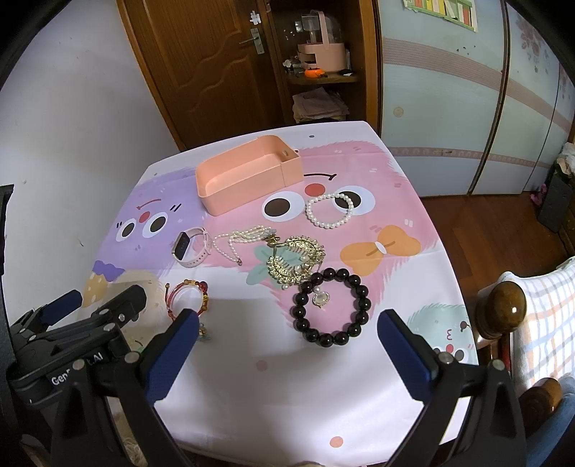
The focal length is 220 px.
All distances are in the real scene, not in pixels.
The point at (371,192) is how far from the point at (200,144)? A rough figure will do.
158 centimeters.
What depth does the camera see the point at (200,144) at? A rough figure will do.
148 centimeters.
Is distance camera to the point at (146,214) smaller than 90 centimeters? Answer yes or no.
Yes.
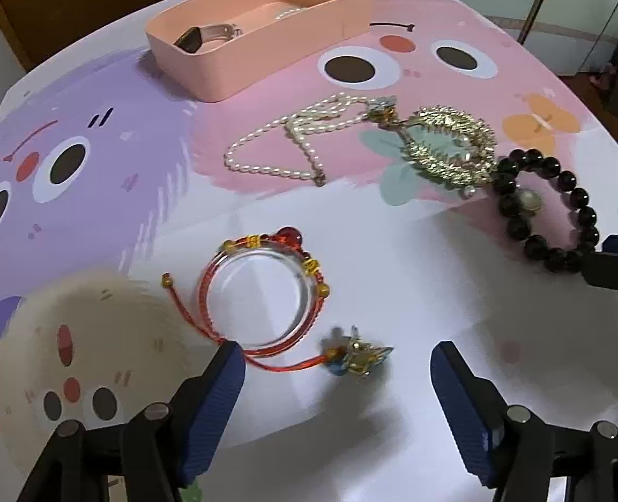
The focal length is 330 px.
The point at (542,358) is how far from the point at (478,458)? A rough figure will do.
11 centimeters.
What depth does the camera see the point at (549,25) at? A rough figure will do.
93 centimeters.
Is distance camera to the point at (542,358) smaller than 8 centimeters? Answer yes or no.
No.
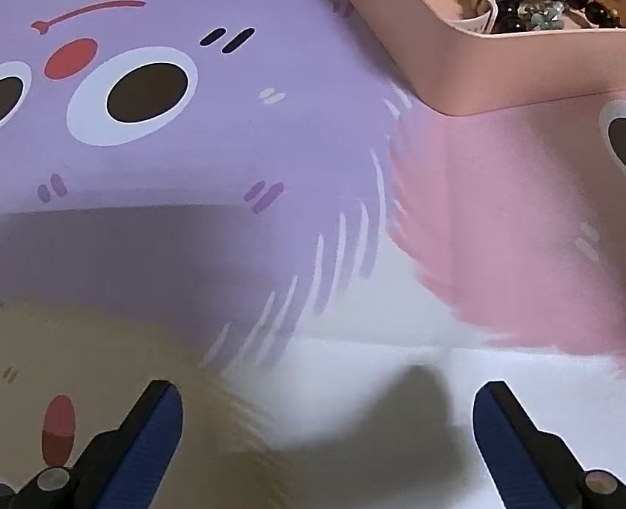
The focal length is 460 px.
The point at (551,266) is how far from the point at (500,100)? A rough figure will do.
8 centimeters.
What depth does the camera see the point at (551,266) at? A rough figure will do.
16 centimeters.
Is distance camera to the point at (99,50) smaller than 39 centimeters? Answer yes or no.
Yes.
